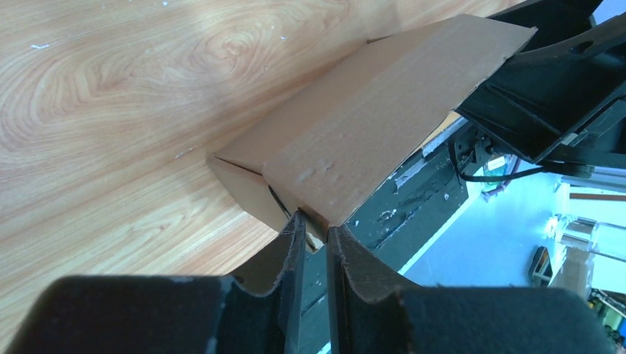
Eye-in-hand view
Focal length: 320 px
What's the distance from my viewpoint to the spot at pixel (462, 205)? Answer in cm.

In camera coordinates, the spot at pixel (462, 205) has a depth of 44.0 cm.

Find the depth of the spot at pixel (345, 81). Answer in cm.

In camera coordinates, the spot at pixel (345, 81) has a depth of 20.5 cm.

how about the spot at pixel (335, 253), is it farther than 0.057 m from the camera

yes

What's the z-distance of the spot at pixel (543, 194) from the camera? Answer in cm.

The spot at pixel (543, 194) lies at roughly 64.0 cm from the camera.

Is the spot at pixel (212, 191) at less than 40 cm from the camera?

yes

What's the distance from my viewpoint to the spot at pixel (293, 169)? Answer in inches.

Relative to the camera, the spot at pixel (293, 169) sits at a depth of 5.7 in.

